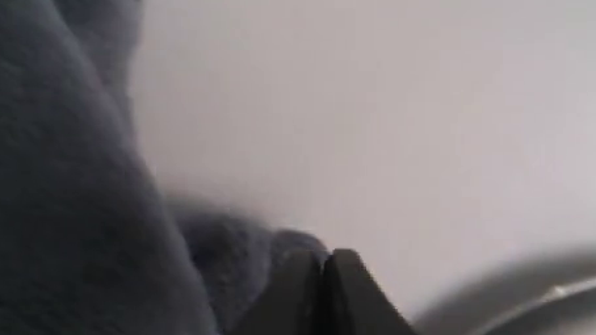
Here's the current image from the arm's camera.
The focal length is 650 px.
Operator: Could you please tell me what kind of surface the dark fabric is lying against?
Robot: A pale, smooth surface.
Operator: The towel at pixel (12, 188): how far in front of the fingers, along the direction the hand points? Answer in a sentence.
Robot: Along the gripper's pointing direction, the towel at pixel (12, 188) lies ahead of the fingertips by 3 cm.
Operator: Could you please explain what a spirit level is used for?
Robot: A spirit level is used to check whether a surface is perfectly horizontal or vertical.
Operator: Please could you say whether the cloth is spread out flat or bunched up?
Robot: The cloth looks bunched up, with visible folds.
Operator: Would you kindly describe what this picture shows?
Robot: A blurry close-up shows dark grey, soft-looking fabric against a pale, smooth surface, with dark pointed shapes at the bottom edge and part of a curved, shiny grey object at the lower right.
Operator: In the wrist view, how should the gripper be shifted to sit in line with the towel at pixel (12, 188)? Answer in a sentence.
Robot: To point right at the towel at pixel (12, 188), I need to shift 7 cm to the left and 2 cm up.
